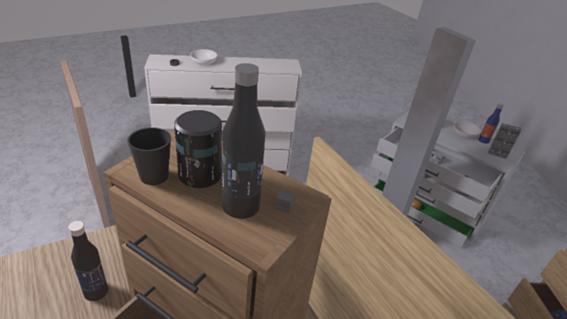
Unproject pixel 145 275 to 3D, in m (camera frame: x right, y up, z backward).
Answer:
(-0.263, -0.220, -0.763)

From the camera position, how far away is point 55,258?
1056 millimetres

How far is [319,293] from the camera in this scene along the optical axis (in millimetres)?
1631

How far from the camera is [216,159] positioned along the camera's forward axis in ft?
2.154

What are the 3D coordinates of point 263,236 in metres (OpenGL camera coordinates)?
(-0.030, -0.113, -0.605)

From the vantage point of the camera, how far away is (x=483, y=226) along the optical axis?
2.671 metres

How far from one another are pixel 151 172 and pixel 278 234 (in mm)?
227

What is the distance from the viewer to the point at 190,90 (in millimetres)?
2259

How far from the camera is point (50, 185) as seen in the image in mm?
2576

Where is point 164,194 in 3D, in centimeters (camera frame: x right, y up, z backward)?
(-19.3, -5.6, -65.6)

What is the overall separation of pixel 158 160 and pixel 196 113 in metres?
0.095

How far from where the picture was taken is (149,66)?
2183 millimetres

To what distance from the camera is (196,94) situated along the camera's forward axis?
2278 mm

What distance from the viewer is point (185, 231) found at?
619 mm
